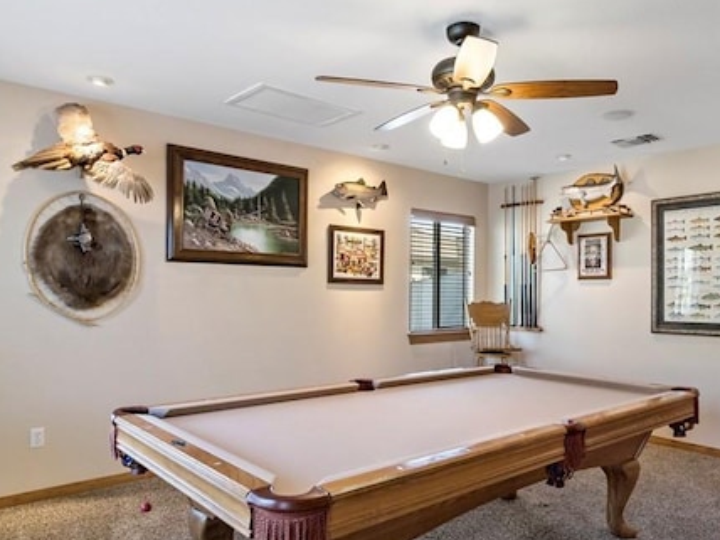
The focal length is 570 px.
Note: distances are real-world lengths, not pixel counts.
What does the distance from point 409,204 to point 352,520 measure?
4.16m

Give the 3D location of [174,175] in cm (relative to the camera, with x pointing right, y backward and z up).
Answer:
(-124, -404, 63)

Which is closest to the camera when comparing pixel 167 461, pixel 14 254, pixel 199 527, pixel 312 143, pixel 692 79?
pixel 167 461

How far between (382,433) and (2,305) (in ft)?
8.49

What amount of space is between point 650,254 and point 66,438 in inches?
174

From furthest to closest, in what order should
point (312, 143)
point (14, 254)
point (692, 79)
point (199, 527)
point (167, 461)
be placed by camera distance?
point (312, 143) → point (14, 254) → point (692, 79) → point (199, 527) → point (167, 461)

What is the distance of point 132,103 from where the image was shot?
151 inches

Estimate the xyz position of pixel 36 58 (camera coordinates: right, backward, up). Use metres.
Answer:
(-1.64, -3.16, 1.08)

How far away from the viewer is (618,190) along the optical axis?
4.66m

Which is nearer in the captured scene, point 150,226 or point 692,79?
point 692,79

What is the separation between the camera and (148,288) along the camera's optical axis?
12.9 ft

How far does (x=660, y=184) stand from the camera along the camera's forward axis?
4.43 metres

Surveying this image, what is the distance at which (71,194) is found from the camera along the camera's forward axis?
3.70 m

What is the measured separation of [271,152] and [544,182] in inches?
105

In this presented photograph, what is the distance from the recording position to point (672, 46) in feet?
8.35

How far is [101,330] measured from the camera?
3.77 m

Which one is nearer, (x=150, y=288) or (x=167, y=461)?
(x=167, y=461)

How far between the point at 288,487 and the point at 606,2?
2143 mm

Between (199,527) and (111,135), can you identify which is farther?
(111,135)

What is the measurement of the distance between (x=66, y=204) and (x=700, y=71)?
3.71 m

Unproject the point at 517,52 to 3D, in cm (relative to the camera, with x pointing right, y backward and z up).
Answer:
(77, -271, 106)

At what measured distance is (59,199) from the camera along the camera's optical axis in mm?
3663

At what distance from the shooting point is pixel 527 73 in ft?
9.66
